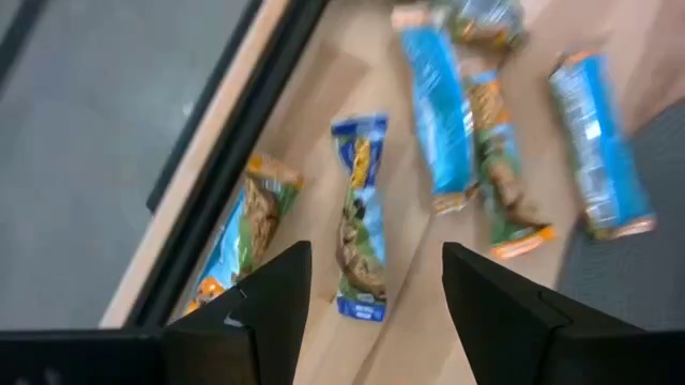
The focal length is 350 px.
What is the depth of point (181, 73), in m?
1.107
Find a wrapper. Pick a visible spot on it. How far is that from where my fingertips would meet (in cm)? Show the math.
Where the fingertips would meet: at (377, 256), depth ~ 11.0 cm
Wrapper: at (358, 132), depth ~ 21.6 cm
Ahead = object depth - fingertip depth = 21.6 - 11.0 = 10.6 cm
Right of the fingertips ~ -0.2 cm
Down from the fingertips ~ -5.9 cm
Straight-line distance = sqrt(ahead**2 + right**2 + down**2) = sqrt(10.6**2 + (-0.2)**2 + (-5.9)**2) = 12.1 cm
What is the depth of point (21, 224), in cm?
110.2
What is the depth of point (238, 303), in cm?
6.7
